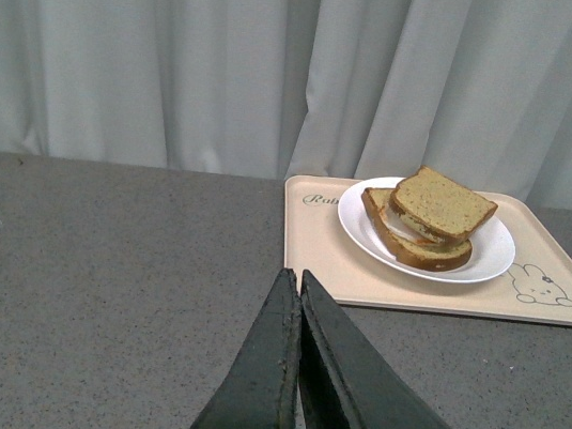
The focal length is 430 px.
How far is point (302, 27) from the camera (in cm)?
57.2
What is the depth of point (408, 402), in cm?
6.2
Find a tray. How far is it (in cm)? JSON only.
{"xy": [543, 289], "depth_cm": 51.9}
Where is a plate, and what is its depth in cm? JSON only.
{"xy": [493, 253], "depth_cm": 53.4}
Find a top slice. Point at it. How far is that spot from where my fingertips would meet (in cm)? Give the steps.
Where the fingertips would meet: pixel (287, 295), depth ≈ 10.2 cm
Top slice: pixel (434, 204), depth ≈ 53.5 cm
Forward = object depth − fingertip depth = 53.5 − 10.2 = 43.3 cm
Right of the fingertips ≈ 22.4 cm
Down from the fingertips ≈ -2.2 cm
Straight-line distance = √(forward² + right² + down²) = √(43.3² + 22.4² + (-2.2)²) = 48.8 cm
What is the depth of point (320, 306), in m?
0.08
